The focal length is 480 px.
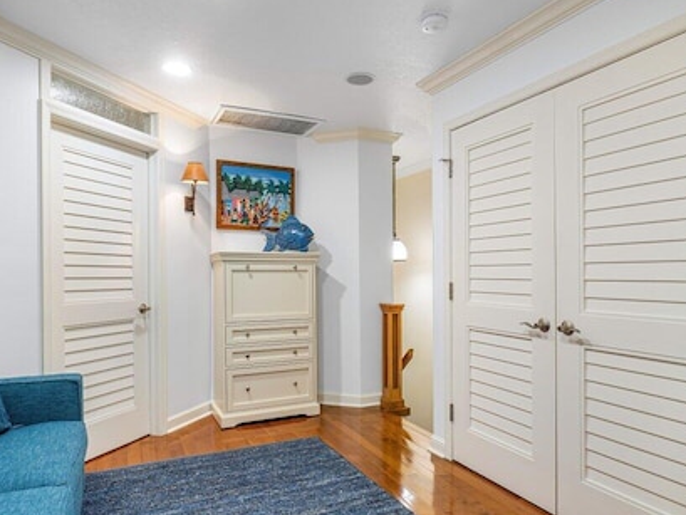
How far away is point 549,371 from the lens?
2.19 meters

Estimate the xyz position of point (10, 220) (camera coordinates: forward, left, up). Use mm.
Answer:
(2539, 1678, 180)

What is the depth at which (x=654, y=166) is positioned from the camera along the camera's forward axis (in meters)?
1.79

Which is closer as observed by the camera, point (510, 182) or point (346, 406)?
point (510, 182)

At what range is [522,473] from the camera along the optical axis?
2303 mm

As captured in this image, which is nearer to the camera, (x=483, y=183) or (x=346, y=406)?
(x=483, y=183)

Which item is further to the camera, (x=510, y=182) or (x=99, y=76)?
(x=99, y=76)

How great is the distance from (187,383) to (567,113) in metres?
3.08

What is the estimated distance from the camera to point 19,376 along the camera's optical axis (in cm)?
248

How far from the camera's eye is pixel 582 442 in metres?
2.02

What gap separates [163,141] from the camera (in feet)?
11.6

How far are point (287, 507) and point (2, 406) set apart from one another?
1.31m

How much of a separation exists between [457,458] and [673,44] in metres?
2.26

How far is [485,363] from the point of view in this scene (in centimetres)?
257

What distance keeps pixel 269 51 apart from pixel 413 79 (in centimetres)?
91

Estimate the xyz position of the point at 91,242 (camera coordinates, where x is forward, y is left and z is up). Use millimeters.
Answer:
(3031, 1530, 85)

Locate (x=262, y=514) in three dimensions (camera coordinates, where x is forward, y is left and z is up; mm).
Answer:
(2187, 368, -1187)

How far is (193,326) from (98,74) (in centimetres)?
179

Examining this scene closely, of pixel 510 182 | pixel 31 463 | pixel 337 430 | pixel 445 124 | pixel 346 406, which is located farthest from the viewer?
pixel 346 406

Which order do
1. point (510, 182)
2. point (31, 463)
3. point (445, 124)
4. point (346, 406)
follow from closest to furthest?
point (31, 463) → point (510, 182) → point (445, 124) → point (346, 406)

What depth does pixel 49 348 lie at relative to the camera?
2689 millimetres

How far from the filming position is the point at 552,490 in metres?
2.14

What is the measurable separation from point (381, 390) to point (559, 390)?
218 centimetres
